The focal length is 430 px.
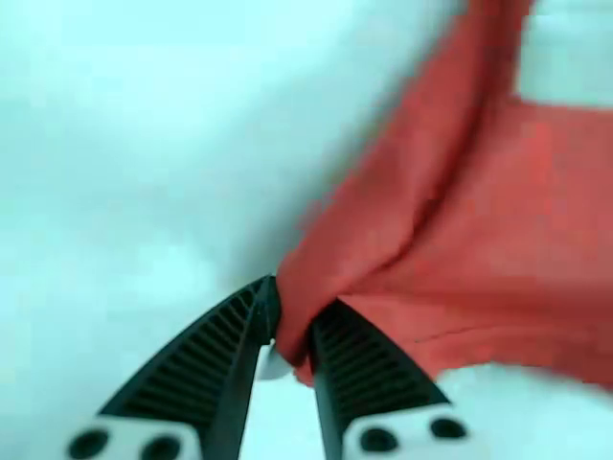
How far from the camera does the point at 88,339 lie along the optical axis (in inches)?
7.52

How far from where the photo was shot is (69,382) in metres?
0.201

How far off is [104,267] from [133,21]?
9.4cm

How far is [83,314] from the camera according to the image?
0.608ft

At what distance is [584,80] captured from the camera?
0.472ft

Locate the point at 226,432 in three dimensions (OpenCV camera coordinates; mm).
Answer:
(-16, 41, 88)

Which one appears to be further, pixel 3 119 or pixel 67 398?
pixel 67 398

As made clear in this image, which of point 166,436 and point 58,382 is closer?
point 166,436

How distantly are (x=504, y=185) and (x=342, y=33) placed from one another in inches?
2.93

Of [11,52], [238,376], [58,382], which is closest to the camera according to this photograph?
[238,376]

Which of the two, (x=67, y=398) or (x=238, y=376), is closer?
(x=238, y=376)

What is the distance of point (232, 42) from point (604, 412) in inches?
9.31

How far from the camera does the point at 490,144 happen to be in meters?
0.143

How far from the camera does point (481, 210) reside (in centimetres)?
15.1

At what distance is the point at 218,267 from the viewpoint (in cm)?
17.6

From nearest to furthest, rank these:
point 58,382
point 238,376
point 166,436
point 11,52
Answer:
point 166,436 < point 238,376 < point 11,52 < point 58,382

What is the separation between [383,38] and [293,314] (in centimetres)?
9.1

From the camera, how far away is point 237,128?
0.152 meters

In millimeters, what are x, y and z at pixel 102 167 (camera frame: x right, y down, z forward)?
(-74, -23, 158)

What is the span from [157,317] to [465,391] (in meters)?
0.141

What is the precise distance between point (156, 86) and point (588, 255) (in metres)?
0.169

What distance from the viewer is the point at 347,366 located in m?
0.097

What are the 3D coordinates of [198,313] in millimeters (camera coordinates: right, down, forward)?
(-46, 36, 186)
